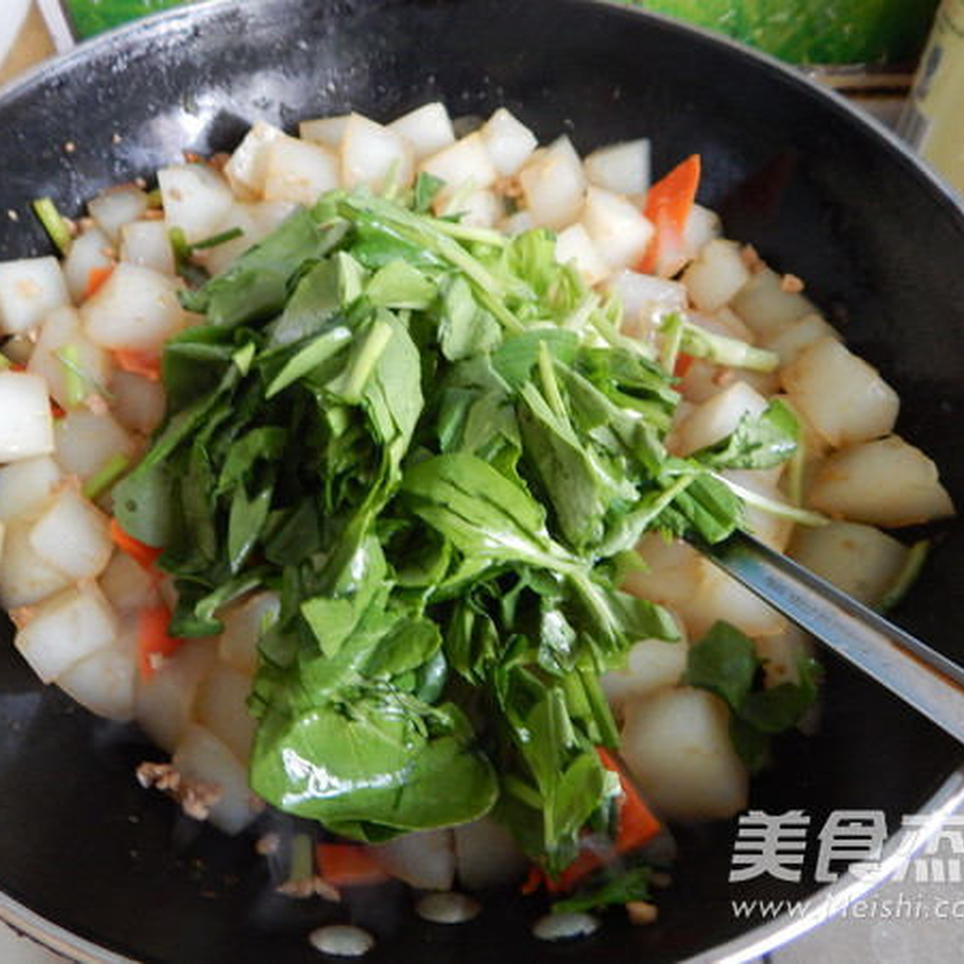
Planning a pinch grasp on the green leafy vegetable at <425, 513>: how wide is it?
134 millimeters
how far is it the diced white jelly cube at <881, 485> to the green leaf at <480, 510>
102 millimeters
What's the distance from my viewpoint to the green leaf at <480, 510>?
285 millimeters
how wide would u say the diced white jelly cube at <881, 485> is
20 millimeters
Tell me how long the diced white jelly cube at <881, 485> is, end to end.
31 millimeters
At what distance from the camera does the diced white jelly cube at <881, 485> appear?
322 millimeters
